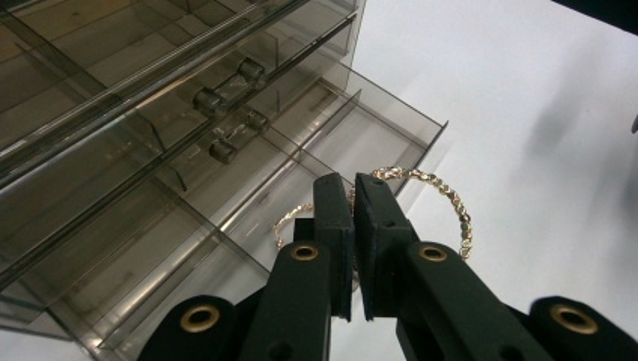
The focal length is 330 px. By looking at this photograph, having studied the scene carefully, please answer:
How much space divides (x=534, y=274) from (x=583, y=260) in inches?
1.54

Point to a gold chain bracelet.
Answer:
(453, 199)

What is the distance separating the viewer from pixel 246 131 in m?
0.17

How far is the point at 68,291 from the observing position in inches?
5.43

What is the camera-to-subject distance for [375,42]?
0.30 m

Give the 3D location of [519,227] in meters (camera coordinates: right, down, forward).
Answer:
(0.137, 0.032, 0.222)

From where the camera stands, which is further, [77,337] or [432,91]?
[432,91]

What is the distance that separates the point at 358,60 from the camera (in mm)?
289

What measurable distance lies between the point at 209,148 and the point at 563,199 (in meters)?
0.25

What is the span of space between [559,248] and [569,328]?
0.20 metres

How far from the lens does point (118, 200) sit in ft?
0.43

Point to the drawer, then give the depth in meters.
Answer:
[361,136], 0.247 meters

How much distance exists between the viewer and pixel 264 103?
17.7 cm

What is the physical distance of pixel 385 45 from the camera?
304 millimetres

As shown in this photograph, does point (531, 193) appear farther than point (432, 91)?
No

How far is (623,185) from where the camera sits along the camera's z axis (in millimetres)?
250

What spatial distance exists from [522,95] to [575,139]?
0.183 ft

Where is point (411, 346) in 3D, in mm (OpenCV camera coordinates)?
(20, 35, 69)

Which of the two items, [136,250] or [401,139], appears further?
[401,139]
